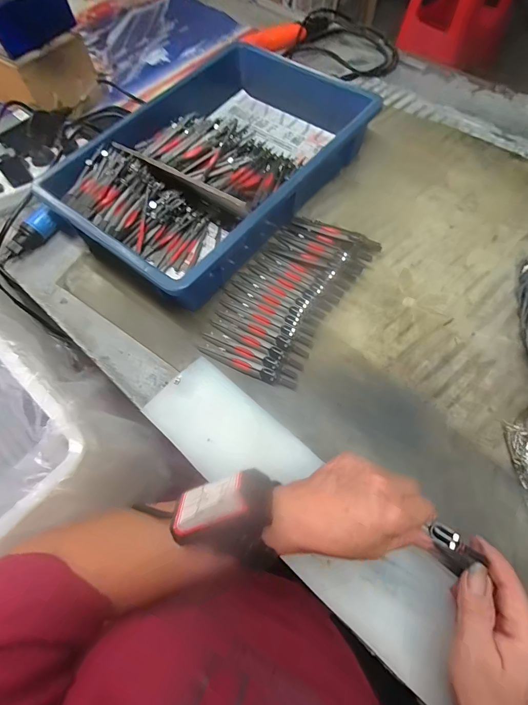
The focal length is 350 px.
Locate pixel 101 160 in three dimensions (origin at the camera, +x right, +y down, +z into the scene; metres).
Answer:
(-0.223, -0.262, 0.474)

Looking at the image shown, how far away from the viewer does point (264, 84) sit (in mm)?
625

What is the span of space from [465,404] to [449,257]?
0.675 feet

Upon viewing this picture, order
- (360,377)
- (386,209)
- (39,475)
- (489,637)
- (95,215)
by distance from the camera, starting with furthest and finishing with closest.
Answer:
(386,209)
(95,215)
(360,377)
(39,475)
(489,637)

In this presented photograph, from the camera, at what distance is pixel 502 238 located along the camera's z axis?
0.476 meters

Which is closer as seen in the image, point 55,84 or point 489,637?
point 489,637

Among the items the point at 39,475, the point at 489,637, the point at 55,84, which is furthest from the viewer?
the point at 55,84

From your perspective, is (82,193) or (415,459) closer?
(415,459)

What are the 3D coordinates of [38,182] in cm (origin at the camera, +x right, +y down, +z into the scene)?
(-29.9, -22.4, 45.9)

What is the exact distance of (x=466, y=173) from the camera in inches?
20.92

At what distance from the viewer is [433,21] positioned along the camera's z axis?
152.3cm

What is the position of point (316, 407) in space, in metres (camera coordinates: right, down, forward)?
(0.059, 0.061, 0.389)

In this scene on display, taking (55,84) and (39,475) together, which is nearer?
(39,475)

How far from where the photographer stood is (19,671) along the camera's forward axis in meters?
0.166

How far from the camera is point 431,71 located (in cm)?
63.5

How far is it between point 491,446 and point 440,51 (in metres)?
1.925

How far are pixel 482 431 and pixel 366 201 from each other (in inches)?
14.04

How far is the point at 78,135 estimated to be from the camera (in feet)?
1.771

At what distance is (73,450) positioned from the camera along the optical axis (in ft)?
0.944

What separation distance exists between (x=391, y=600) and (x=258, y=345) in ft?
0.916

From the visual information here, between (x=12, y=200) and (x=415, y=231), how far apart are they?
601mm

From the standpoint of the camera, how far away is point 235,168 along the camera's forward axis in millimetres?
485

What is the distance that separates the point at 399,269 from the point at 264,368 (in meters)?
0.230
